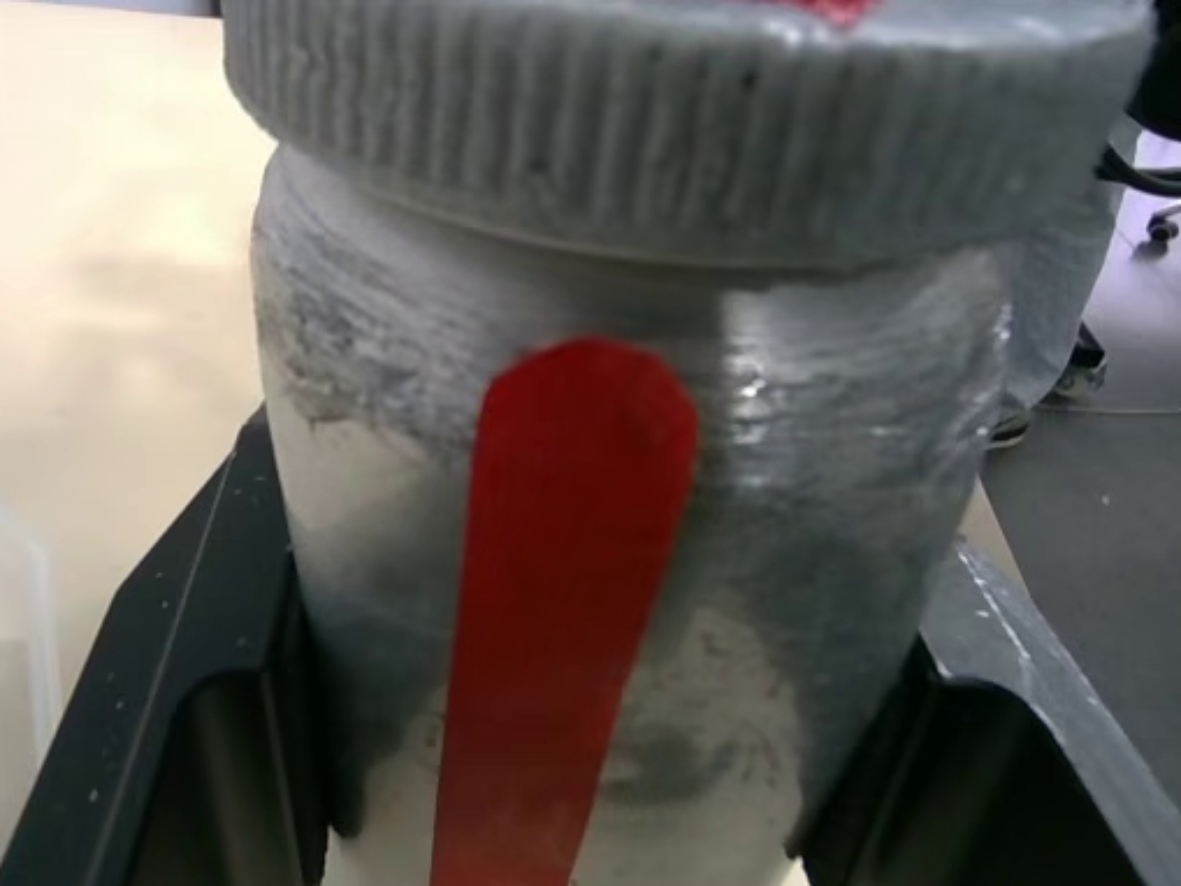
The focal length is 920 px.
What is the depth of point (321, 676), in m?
0.065
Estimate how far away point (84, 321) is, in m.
0.303
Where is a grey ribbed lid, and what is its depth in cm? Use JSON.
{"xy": [655, 124], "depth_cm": 4.8}
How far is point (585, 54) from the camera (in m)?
0.047
